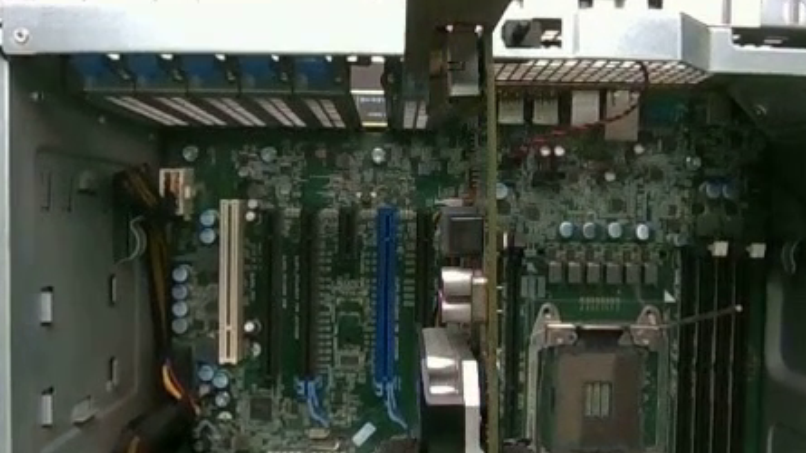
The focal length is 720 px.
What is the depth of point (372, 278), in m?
0.382
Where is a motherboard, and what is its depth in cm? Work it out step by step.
Pixel: (317, 236)
Endpoints: (175, 342), (756, 305)
Span in pixels = sqrt((756 - 175)**2 + (342 - 305)**2) = 582 px
Real span ~ 31.4 cm
Depth = focal length * real span / span in pixels = 720 * 31.4 / 582 = 38.8 cm
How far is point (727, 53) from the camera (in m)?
0.250
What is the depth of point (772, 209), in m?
0.381
